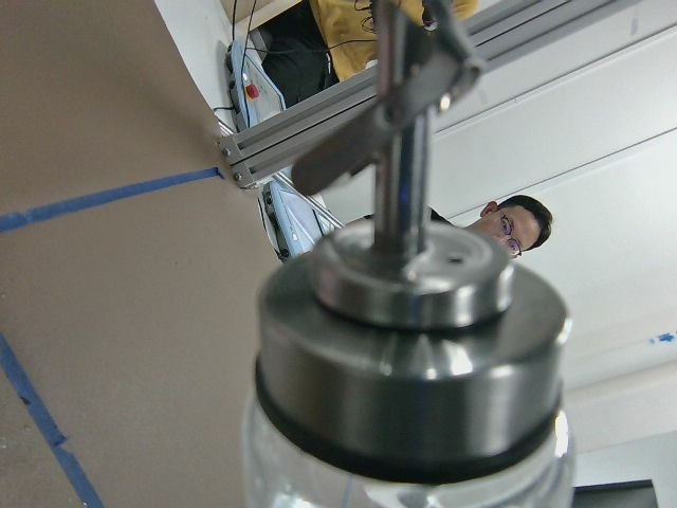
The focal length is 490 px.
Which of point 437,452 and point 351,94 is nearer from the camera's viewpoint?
point 437,452

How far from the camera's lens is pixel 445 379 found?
16.0 cm

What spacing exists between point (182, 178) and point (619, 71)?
2.326 m

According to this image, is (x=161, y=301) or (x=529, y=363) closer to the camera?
(x=529, y=363)

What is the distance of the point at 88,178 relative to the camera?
379 millimetres

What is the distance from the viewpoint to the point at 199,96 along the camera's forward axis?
613 mm

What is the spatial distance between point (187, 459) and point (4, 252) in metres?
0.193

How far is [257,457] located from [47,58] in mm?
350

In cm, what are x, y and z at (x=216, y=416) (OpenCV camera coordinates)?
(-10.5, 13.9, 41.6)

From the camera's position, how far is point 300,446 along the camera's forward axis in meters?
0.179

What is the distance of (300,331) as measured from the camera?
0.575 feet

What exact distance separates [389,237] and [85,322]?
0.239 m

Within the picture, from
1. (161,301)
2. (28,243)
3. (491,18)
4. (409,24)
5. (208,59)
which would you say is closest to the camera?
(409,24)

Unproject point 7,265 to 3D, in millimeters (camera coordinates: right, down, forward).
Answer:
(-197, 8, 289)

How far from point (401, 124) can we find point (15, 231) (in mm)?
263

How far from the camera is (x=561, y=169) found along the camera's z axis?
2.346 m

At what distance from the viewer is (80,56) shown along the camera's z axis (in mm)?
426

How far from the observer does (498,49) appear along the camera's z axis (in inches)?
20.23

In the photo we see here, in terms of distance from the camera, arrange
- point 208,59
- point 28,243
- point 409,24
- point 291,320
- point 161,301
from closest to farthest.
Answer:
point 409,24 < point 291,320 < point 28,243 < point 161,301 < point 208,59

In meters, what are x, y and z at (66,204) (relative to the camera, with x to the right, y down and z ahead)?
(-0.195, -0.034, 0.348)

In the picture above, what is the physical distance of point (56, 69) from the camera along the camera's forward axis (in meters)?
0.392

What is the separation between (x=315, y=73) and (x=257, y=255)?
3.431 feet

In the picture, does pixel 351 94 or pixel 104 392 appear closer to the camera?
pixel 104 392
